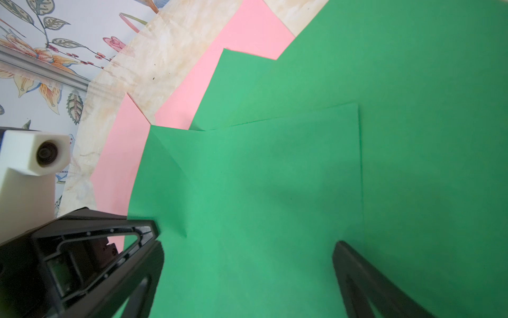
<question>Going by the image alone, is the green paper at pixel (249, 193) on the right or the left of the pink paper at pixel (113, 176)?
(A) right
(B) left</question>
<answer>A</answer>
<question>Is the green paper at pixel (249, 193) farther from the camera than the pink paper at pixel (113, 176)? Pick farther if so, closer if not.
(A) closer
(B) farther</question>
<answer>A</answer>
